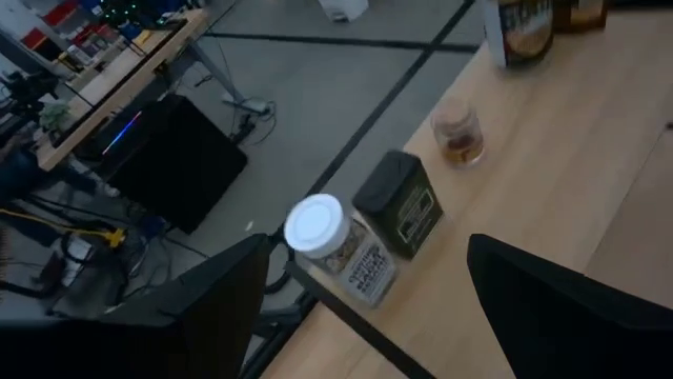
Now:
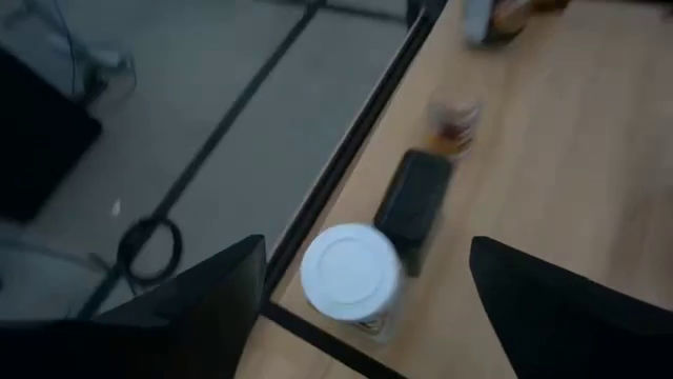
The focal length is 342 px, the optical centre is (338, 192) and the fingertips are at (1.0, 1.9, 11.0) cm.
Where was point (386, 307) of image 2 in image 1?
[336, 248]
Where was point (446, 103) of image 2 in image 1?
[442, 118]
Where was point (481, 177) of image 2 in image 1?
[484, 183]
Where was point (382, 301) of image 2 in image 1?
[329, 237]
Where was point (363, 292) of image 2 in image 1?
[318, 233]
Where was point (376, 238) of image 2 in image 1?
[335, 202]
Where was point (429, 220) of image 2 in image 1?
[391, 200]
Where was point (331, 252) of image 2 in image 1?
[306, 209]
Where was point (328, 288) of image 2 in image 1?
[299, 232]
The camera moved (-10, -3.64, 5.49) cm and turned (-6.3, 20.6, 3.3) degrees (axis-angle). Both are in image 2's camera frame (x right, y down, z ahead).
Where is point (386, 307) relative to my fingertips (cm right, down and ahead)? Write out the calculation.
In image 1: (336, 248)
Lens distortion: small
Corrected for the turn = (336, 248) rotated by (6.3, -20.6, -3.3) degrees = (210, 216)
Disparity in x = 210 - 386 = -176 px
Pixels from centre = 210 - 338 = -128 px
Depth = (focal length * move right - pixels from centre * move ahead) / disparity = (342 * (-10) - (-128) * 5.49) / (-176) = (-3420 - (-702.72)) / (-176) = -2717.28 / (-176) = 15.4 cm
Right of the camera = (x - centre x) * depth / focal length = (386 - 338) * 15.4 / 342 = 2.2 cm
Down from the camera = (y - centre y) * depth / focal length = (307 - 192) * 15.4 / 342 = 5.2 cm
Offset = (right, down, depth) - fingertips = (2.2, 5.2, 15.4) - (1.0, 1.9, 11.0) = (1.2, 3.3, 4.4) cm
Is that point where the fingertips would close? no
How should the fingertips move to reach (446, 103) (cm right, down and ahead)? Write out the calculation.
In image 1: (442, 118)
Lens distortion: small
Corrected for the turn = (442, 118) rotated by (6.3, -20.6, -3.3) degrees = (312, 79)
Disparity in x = 312 - 446 = -134 px
Pixels from centre = 312 - 338 = -26 px
Depth = (focal length * move right - pixels from centre * move ahead) / disparity = (342 * (-10) - (-26) * 5.49) / (-134) = (-3420 - (-142.74)) / (-134) = -3277.26 / (-134) = 24.5 cm
Right of the camera = (x - centre x) * depth / focal length = (446 - 338) * 24.5 / 342 = 7.7 cm
Down from the camera = (y - centre y) * depth / focal length = (103 - 192) * 24.5 / 342 = -6.4 cm
Offset = (right, down, depth) - fingertips = (7.7, -6.4, 24.5) - (1.0, 1.9, 11.0) = (6.7, -8.3, 13.5) cm
Is that point where the fingertips would close? no
